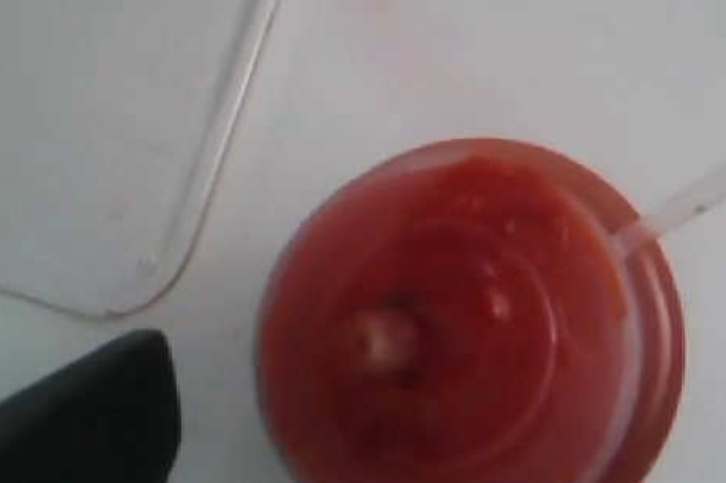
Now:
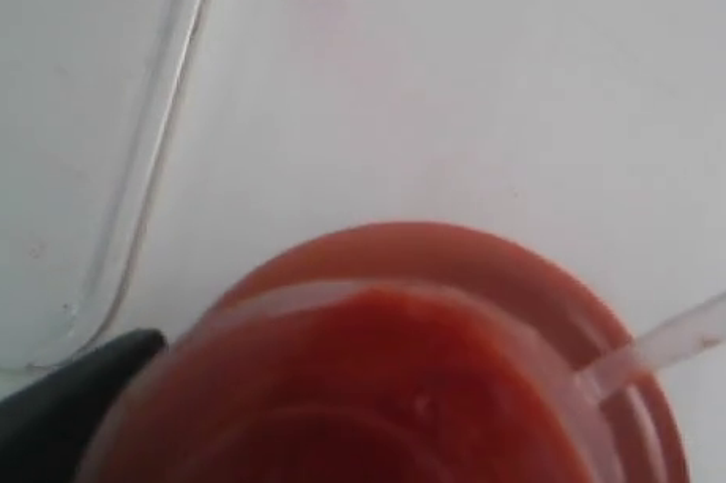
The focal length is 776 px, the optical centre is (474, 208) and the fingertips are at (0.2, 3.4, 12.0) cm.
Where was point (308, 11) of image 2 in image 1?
[365, 14]
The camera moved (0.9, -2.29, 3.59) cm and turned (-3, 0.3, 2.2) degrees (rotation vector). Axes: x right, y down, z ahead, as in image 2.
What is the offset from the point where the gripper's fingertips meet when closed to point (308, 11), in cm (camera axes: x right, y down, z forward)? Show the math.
Same point in image 1: (365, 14)
Lens distortion: small
Without the rotation = (365, 14) rotated by (3, -0.3, -2.2) degrees = (351, -25)
Parallax in x = 351 - 308 = 43 px
Pixels from centre = 351 - 474 = -123 px
Depth = (focal length * move right - pixels from centre * move ahead) / parallax = (776 * 0.9 - (-123) * 3.59) / 43 = (698.4 - (-441.57)) / 43 = 1139.97 / 43 = 26.5 cm
Right of the camera = (x - centre x) * depth / focal length = (308 - 474) * 26.5 / 776 = -5.7 cm
Down from the camera = (y - centre y) * depth / focal length = (11 - 208) * 26.5 / 776 = -6.7 cm
From the fingertips = (right, down, depth) - fingertips = (-5.7, -6.7, 26.5) - (0.2, 3.4, 12.0) = (-5.9, -10.1, 14.5) cm
Between the fingers? no
